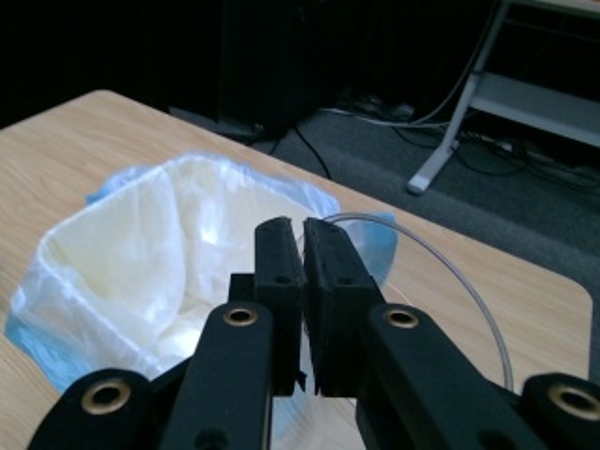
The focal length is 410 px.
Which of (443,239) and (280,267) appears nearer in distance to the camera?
(280,267)

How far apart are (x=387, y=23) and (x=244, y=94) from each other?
0.801 m

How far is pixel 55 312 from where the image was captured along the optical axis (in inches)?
9.01

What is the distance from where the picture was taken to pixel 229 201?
333 millimetres

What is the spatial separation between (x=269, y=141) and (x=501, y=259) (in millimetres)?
1457

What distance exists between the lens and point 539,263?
145.4 centimetres

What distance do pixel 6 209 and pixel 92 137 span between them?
180mm

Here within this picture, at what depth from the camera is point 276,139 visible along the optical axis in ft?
6.098

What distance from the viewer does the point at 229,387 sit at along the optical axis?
0.054m

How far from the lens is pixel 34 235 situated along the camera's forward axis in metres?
0.439

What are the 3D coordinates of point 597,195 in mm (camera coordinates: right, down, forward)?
(1226, -121, 1802)

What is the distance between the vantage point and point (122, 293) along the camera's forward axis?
0.317 metres

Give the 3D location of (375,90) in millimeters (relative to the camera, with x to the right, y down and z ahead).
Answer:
(391, -699, 2167)

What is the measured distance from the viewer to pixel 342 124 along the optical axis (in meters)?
2.039

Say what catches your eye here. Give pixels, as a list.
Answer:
- clear plastic cup (437, 272)

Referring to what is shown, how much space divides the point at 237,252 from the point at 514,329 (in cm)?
28.9

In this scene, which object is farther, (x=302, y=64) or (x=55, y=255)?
(x=302, y=64)

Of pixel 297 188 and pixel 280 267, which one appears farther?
pixel 297 188
